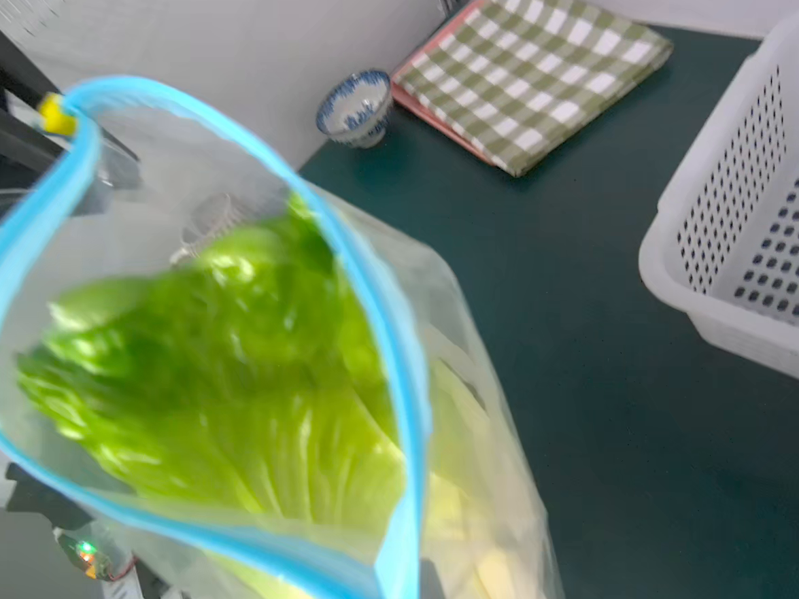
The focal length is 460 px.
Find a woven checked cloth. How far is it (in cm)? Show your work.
Position in the image: (538, 62)
Opposite edges: (459, 135), (593, 6)
Size in the image = √((593 − 459)² + (135 − 6)²) = 186 px
True size ≈ 23.4 cm
Depth = focal length × true size ÷ size in the image = 460 × 23.4 ÷ 186 = 57.9 cm
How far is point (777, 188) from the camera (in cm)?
39.7
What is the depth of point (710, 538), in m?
0.30
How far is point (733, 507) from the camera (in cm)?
30.8
